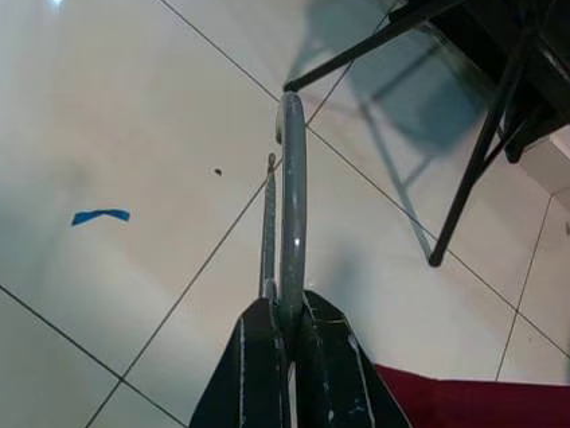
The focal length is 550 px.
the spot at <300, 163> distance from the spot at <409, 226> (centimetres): 97.0
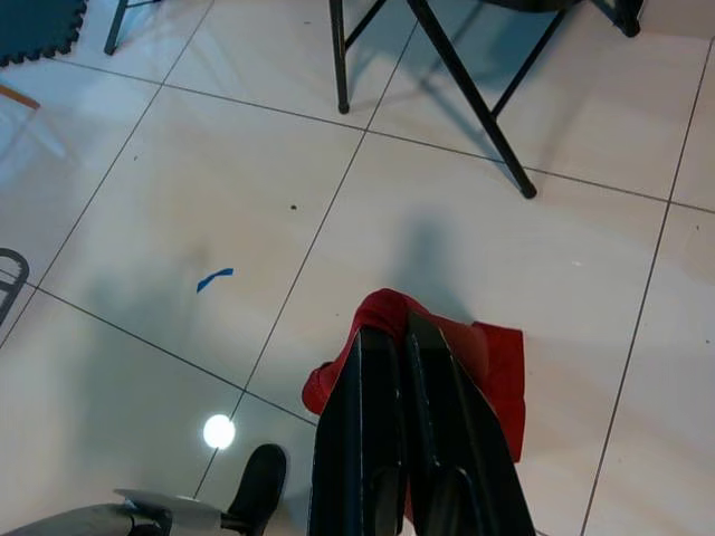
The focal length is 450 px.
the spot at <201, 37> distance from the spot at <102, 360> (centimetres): 79.4
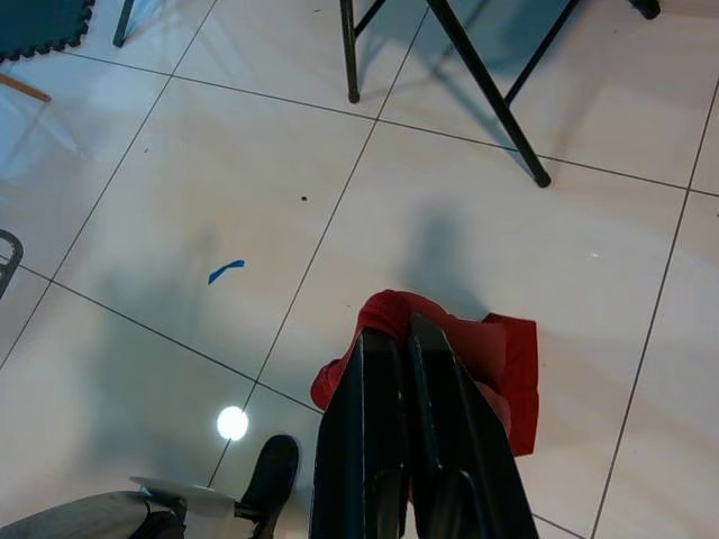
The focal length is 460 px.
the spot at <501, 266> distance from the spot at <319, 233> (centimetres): 33.9
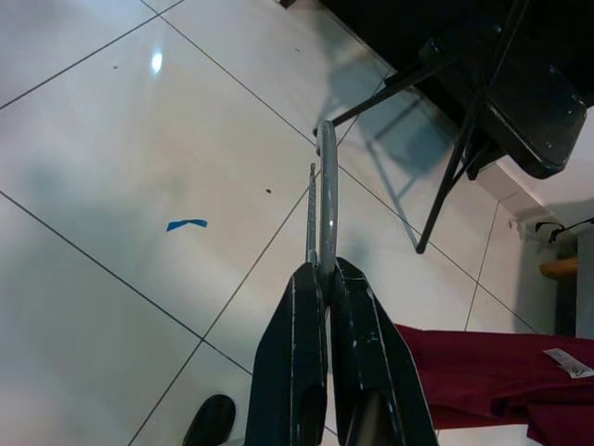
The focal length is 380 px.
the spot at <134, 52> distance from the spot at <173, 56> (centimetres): 8.6
